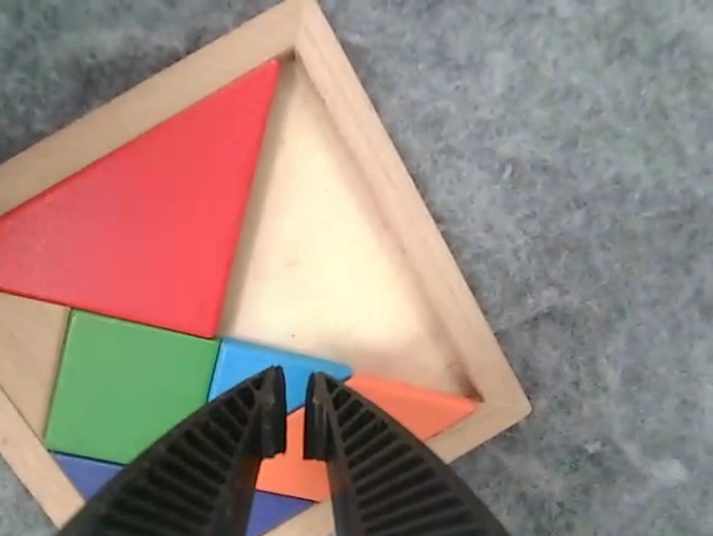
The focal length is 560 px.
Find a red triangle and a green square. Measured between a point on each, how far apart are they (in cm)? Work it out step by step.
Red triangle: pixel (132, 239), depth ≈ 13.4 cm
Green square: pixel (132, 379), depth ≈ 13.8 cm
Difference in the image plane ≈ 3.4 cm
Depth difference = 13.8 − 13.4 = 0.4 cm
Straight-line distance = √(difference in the image plane² + depth difference²) = √(3.4² + 0.4²) = 3.4 cm
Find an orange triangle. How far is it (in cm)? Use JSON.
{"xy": [424, 411], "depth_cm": 14.9}
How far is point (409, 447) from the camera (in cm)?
10.2
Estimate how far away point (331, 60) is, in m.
0.135
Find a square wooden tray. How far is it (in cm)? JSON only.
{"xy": [331, 161], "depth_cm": 14.5}
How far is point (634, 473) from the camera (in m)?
0.168
